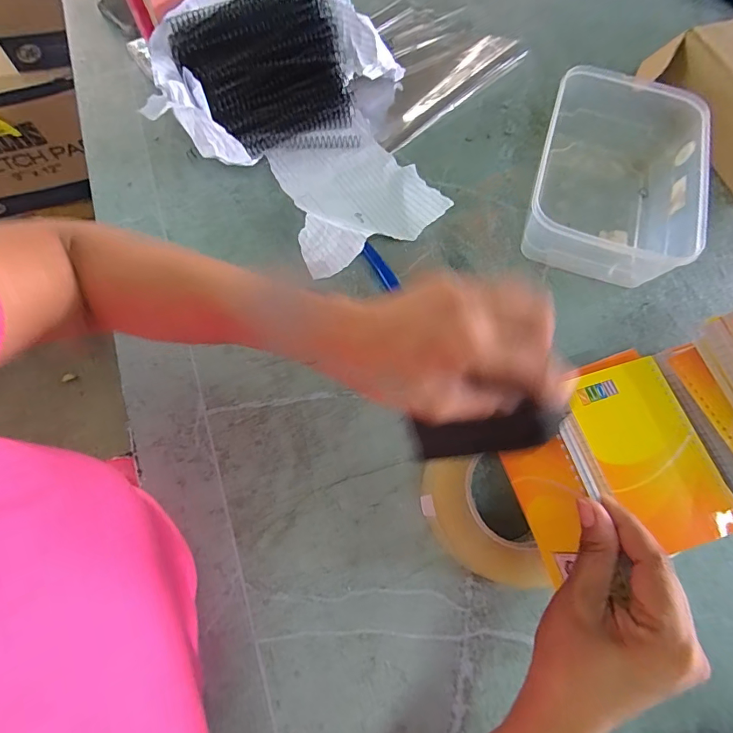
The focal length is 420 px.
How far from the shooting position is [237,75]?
44.3cm

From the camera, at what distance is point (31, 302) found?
237 millimetres

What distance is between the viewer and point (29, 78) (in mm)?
1026

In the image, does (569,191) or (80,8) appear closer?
(569,191)

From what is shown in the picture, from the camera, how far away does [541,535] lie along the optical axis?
0.947 feet

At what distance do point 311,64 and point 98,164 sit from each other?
10.46 inches

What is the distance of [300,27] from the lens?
462 millimetres

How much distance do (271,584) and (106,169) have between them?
47.0cm

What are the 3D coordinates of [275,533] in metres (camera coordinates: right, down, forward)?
(-0.074, 0.137, 0.346)

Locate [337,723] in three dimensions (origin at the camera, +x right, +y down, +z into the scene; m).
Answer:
(-0.021, 0.255, 0.302)

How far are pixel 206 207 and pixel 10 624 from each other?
41.5 centimetres

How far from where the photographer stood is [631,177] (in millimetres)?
516

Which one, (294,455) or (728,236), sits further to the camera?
(728,236)

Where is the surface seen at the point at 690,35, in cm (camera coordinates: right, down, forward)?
(39.0, -39.9, 50.8)

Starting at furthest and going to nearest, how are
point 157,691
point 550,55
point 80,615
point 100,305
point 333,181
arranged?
point 550,55, point 333,181, point 100,305, point 157,691, point 80,615

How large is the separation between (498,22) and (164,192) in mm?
562

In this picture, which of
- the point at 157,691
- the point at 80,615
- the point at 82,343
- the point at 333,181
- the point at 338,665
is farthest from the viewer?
the point at 82,343

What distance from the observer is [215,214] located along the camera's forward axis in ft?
1.52

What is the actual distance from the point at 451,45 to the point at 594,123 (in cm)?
23.1

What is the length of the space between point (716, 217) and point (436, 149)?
1.114 feet

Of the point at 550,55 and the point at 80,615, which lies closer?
the point at 80,615

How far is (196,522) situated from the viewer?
34.7 cm

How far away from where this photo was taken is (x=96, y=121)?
0.50 metres
